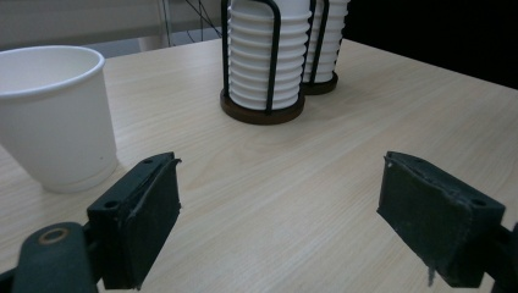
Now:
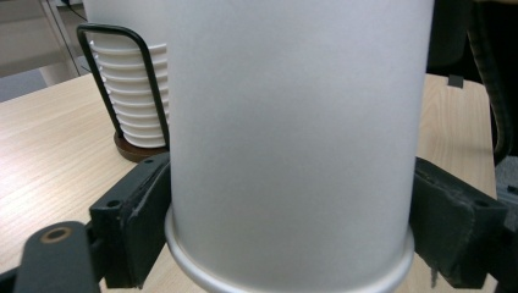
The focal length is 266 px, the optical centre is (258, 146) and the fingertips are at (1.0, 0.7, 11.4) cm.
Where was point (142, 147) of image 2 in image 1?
[244, 107]
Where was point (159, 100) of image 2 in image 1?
[274, 67]
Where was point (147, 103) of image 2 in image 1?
[262, 67]
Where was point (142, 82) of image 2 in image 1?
[265, 48]
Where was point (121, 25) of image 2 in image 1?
out of view
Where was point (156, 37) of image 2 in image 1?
[288, 9]
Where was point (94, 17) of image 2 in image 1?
out of view
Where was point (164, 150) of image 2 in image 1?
[263, 114]
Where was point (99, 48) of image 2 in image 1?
[236, 12]
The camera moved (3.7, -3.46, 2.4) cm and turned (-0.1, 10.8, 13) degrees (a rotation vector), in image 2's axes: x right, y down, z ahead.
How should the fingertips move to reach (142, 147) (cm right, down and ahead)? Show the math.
Match in image 1: (244, 107)
Lens distortion: small
With the camera's turn undone = (244, 107) rotated by (0.1, -10.8, -13) degrees = (184, 115)
Disparity in x = 184 − 142 = 42 px
Pixels from centre = 184 − 258 = -74 px
Depth = (focal length × move right − pixels from centre × move ahead) / disparity = (266 × 3.7 − (-74) × 2.4) / 42 = (984.2 − (-177.6)) / 42 = 1161.8 / 42 = 27.7 cm
Right of the camera ≈ -12.2 cm
Down from the camera ≈ 0.0 cm
From the fingertips = (right, down, depth) − fingertips = (-12.2, 0.0, 27.7) − (1.0, 0.7, 11.4) = (-13.2, -0.7, 16.3) cm
Would closing now pinch that exact spot? no
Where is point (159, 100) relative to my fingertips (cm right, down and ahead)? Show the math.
Match in image 1: (274, 67)
Lens distortion: small
With the camera's turn undone = (274, 67) rotated by (0.1, -10.8, -13) degrees = (205, 70)
Disparity in x = 205 − 159 = 46 px
Pixels from centre = 205 − 258 = -53 px
Depth = (focal length × move right − pixels from centre × move ahead) / disparity = (266 × 3.7 − (-53) × 2.4) / 46 = (984.2 − (-127.2)) / 46 = 1111.4 / 46 = 24.2 cm
Right of the camera = (x − centre x) × depth / focal length = (159 − 258) × 24.2 / 266 = -9.0 cm
Down from the camera = (y − centre y) × depth / focal length = (100 − 146) × 24.2 / 266 = -4.2 cm
From the fingertips = (right, down, depth) − fingertips = (-9.0, -4.2, 24.2) − (1.0, 0.7, 11.4) = (-10.0, -4.9, 12.8) cm
Would closing now pinch that exact spot? no
